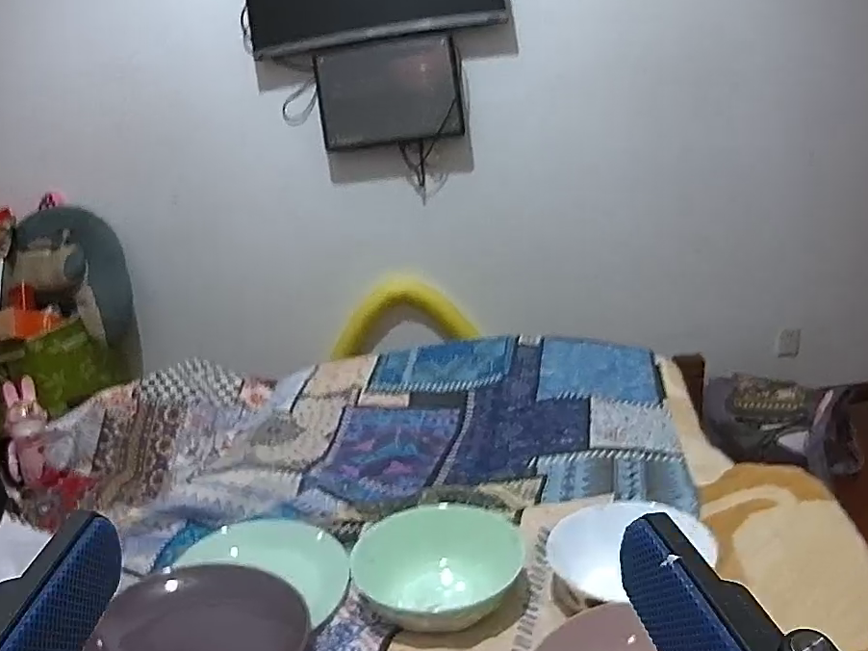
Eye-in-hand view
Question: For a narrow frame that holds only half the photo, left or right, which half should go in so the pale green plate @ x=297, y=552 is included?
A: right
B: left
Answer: B: left

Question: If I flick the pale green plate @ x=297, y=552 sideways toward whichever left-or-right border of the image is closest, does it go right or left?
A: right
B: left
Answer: B: left

